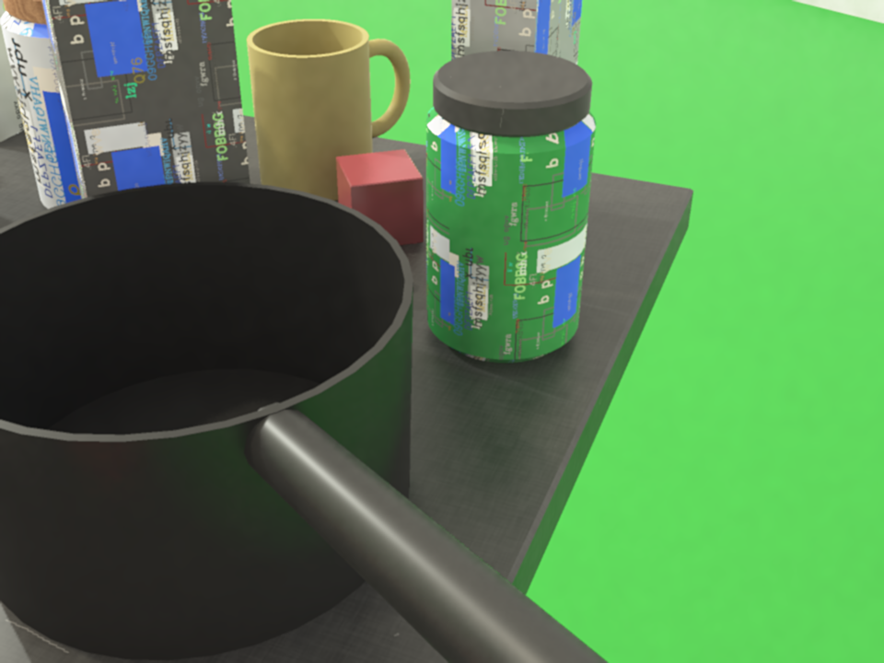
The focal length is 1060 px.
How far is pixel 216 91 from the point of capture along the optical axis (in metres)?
0.43

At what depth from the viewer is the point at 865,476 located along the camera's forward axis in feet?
5.39

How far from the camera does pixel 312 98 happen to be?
0.60 metres

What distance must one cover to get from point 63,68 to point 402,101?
0.990ft

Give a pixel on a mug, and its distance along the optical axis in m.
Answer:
[317,99], 0.602 m

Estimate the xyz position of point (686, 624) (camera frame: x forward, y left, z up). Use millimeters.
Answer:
(1394, -322, -386)

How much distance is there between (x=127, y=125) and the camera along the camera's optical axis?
1.383ft

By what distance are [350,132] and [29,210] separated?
0.20 metres

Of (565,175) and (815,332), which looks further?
(815,332)

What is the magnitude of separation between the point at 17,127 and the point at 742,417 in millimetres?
1341

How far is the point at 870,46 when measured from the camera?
3382mm

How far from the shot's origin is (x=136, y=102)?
0.42 meters

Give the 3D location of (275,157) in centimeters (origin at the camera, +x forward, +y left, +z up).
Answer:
(62.7, 9.8, 10.3)

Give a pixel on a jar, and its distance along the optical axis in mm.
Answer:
[507,203], 444 mm

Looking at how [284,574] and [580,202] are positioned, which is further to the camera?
[580,202]

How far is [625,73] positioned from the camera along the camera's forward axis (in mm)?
3166

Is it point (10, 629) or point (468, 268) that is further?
point (468, 268)

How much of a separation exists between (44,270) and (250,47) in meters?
0.23

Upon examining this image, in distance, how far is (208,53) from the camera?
41.9 centimetres
